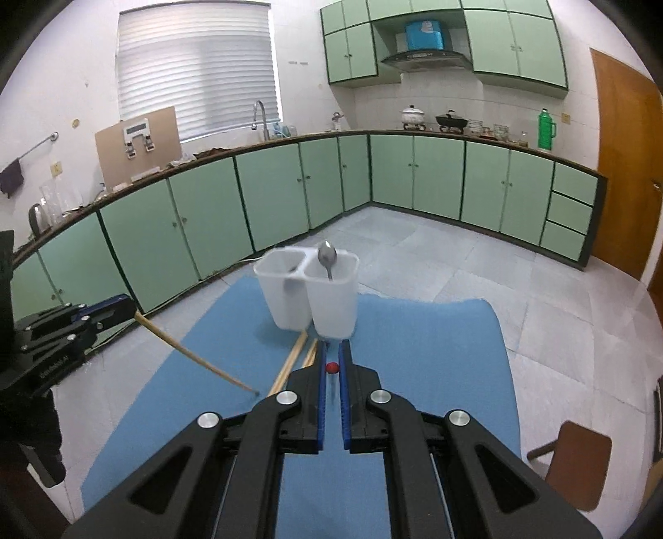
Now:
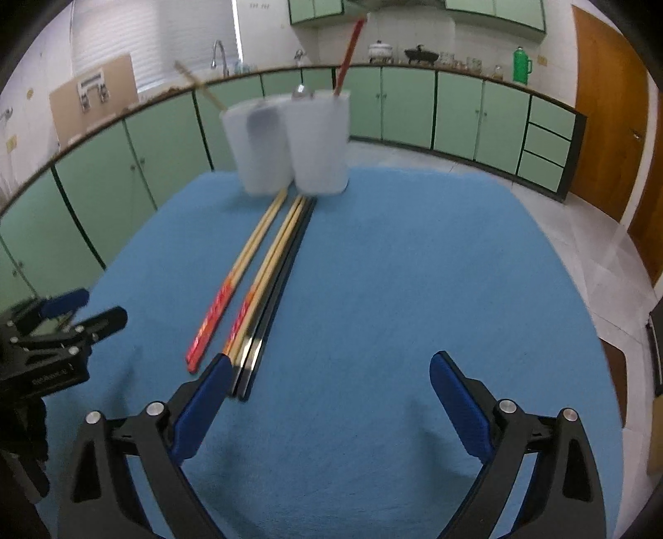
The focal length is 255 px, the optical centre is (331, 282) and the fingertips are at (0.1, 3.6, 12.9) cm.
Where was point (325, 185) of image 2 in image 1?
[336, 333]
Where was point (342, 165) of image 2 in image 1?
[350, 319]
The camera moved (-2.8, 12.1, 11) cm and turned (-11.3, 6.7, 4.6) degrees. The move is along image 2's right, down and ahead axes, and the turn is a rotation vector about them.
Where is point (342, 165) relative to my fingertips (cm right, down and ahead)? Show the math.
In image 1: (350, 319)
Lens distortion: too large to triangulate
Depth by eye: about 27.8 cm
Right of the camera: about 1.3 cm
Down from the camera: about -13.7 cm
Offset = (right, down, depth) - fingertips = (1.3, -13.7, 27.8) - (0.1, 3.6, 12.9) = (1.2, -17.3, 14.9) cm
Between the fingers? no
